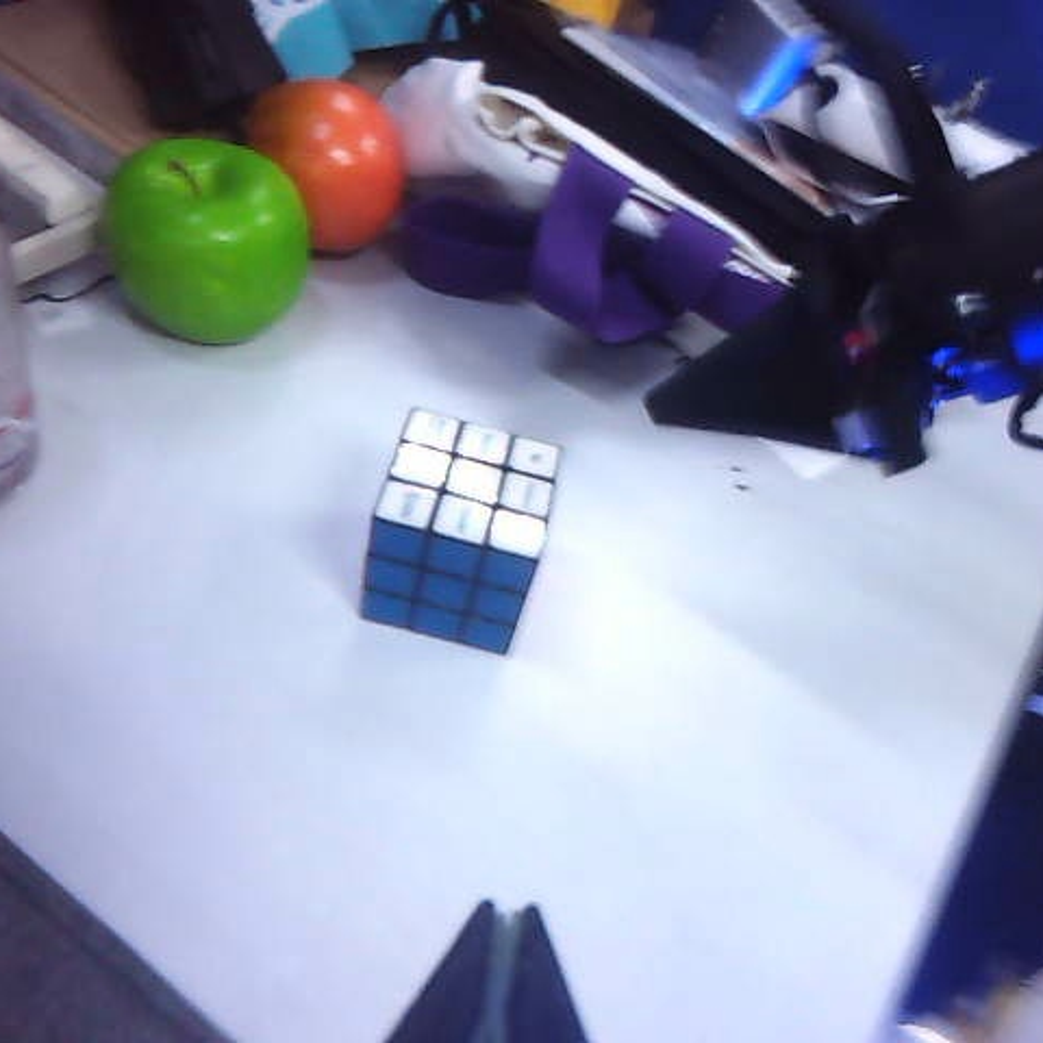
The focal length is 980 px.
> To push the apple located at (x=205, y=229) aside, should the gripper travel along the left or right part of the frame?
left
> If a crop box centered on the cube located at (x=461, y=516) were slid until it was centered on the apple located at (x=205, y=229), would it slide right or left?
left
